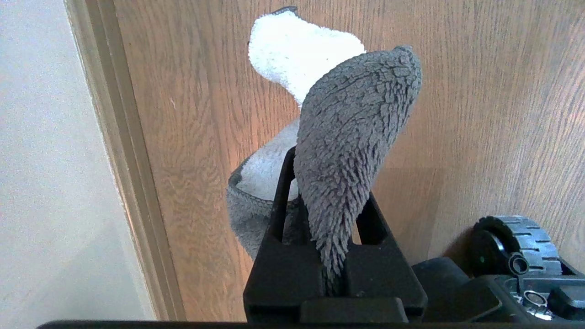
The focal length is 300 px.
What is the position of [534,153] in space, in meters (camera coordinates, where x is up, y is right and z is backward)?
(0.028, 0.391, -0.475)

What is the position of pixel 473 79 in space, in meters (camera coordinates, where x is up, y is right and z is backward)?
(0.133, 0.266, -0.431)

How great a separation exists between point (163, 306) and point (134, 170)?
0.274m

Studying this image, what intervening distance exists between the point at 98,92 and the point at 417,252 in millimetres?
577

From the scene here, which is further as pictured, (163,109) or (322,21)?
(163,109)

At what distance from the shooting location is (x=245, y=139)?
0.474 meters

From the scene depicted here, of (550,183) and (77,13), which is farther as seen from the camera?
(550,183)

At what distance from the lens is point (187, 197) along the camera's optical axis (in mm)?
520

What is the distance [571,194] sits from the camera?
503 mm

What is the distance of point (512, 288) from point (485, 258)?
123 mm

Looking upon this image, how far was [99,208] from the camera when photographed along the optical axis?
39.7cm

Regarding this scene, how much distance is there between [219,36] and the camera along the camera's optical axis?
412 mm

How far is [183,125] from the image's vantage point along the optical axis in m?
0.466

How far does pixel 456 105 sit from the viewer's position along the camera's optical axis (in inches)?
17.63

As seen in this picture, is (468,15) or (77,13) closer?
(77,13)

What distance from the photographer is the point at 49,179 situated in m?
0.317

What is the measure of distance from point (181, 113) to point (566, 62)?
0.565 m

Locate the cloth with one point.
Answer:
(351, 127)
